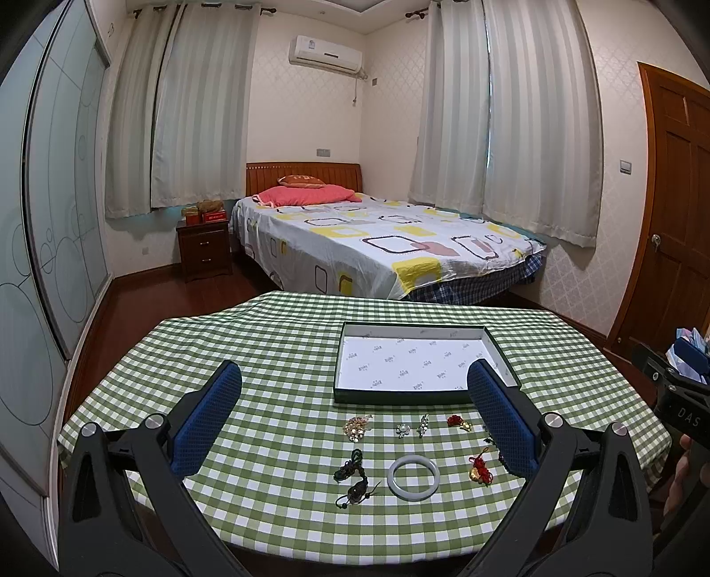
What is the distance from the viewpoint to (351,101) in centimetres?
271.2

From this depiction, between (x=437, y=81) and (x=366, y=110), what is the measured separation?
3.737 feet

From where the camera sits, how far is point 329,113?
2.634m

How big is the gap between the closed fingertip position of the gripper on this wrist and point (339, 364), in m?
0.366

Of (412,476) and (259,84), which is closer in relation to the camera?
(412,476)

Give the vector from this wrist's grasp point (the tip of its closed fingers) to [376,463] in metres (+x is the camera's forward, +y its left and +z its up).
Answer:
(0.181, -0.030, -0.203)

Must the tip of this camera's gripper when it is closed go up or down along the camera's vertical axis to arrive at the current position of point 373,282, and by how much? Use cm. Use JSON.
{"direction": "up", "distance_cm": 4.7}

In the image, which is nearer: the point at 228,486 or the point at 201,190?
the point at 228,486

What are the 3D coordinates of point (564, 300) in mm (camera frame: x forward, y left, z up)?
(1536, -1503, -98)

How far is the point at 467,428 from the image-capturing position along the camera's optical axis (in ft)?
1.175

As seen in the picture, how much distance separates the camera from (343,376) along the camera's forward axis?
1.574 ft

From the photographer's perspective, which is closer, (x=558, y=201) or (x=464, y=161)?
(x=558, y=201)

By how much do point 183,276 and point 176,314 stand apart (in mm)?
739

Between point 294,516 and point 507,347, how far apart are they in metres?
0.558

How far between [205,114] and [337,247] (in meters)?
2.010

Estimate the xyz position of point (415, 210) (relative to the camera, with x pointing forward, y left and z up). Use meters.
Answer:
(2.172, -0.507, 0.633)

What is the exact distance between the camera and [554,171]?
134.9cm

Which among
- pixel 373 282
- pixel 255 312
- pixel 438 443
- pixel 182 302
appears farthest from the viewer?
pixel 182 302

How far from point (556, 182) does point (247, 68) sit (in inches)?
107.93

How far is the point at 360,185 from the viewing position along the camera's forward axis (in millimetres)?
3142

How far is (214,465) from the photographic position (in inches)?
10.88

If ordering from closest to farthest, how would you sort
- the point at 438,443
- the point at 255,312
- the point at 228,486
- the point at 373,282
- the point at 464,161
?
the point at 228,486, the point at 438,443, the point at 255,312, the point at 373,282, the point at 464,161

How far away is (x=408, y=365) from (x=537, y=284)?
5.703ft

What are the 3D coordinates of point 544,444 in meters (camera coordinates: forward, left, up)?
(0.058, -0.058, -0.048)

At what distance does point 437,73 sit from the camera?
5.920 feet

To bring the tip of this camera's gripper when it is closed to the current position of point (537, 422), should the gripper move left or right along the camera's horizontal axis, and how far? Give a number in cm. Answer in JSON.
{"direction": "right", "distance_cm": 6.0}

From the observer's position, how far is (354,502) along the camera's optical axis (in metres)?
0.255
